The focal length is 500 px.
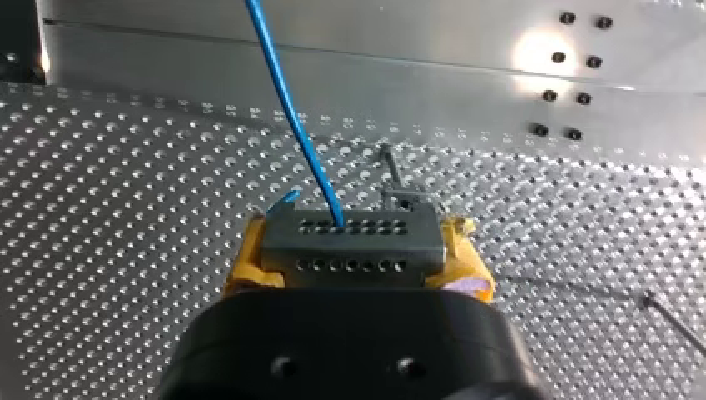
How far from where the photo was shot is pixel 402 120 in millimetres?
431

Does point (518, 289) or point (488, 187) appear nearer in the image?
point (488, 187)

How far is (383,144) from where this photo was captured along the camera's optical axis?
43.9 cm

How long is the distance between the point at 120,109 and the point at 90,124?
0.031 metres

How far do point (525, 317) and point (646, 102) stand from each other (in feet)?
0.751

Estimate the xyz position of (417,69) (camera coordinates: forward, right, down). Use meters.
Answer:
(0.415, 0.054, -0.113)

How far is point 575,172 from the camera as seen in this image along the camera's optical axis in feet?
1.474

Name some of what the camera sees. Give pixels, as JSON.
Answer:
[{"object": "cable", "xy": [292, 109]}, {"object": "grey connector", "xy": [350, 242]}]

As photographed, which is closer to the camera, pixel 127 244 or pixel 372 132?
pixel 372 132

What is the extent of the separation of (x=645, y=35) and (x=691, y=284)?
25.1 cm

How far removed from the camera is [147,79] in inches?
16.40

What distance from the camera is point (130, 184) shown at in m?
0.451

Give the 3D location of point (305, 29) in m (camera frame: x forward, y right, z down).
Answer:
(0.403, -0.037, -0.142)

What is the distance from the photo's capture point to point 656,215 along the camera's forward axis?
0.466m

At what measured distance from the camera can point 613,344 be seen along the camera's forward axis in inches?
20.42

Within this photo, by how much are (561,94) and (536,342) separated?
0.833 ft

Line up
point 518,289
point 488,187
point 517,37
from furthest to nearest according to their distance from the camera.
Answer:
point 518,289, point 488,187, point 517,37

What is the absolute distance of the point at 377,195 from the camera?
0.458 meters
